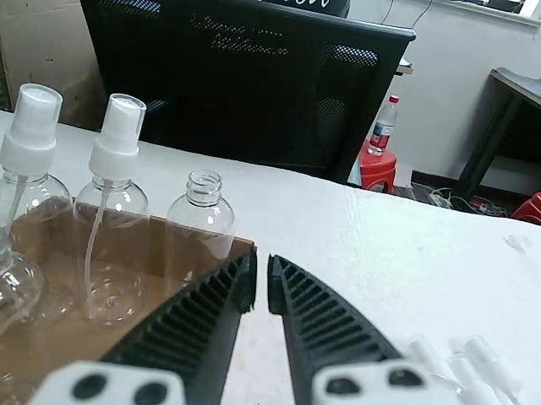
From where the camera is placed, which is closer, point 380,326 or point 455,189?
point 380,326

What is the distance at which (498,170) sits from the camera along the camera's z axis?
2.089m

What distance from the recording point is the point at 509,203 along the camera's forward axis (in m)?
2.150

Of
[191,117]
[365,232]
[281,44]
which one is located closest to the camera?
[365,232]

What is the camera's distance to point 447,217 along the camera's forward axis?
1.460ft

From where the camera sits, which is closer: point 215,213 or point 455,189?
point 215,213

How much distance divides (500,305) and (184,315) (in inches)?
12.88

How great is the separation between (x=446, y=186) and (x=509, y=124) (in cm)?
49.3

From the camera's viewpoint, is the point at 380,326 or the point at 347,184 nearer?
the point at 380,326

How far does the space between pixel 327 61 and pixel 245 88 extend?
12.4cm

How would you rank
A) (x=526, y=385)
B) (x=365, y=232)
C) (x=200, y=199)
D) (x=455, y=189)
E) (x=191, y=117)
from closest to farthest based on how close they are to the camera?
(x=200, y=199)
(x=526, y=385)
(x=365, y=232)
(x=191, y=117)
(x=455, y=189)

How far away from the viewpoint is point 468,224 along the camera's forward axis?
441mm

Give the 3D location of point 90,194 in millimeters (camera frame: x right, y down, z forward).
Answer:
(-104, -5, 214)

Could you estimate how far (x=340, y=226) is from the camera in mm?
388

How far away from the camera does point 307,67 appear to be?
20.15 inches

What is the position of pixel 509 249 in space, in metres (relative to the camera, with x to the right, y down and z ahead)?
(0.251, 0.050, 0.414)

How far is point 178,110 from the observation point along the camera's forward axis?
1.957 feet

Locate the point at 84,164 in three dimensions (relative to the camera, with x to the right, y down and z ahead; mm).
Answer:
(-194, -38, 387)

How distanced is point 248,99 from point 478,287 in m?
0.390

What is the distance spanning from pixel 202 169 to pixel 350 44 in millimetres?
234

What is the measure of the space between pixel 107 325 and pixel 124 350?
0.178m

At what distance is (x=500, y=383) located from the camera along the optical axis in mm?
263

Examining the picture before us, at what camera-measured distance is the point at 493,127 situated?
73.35 inches
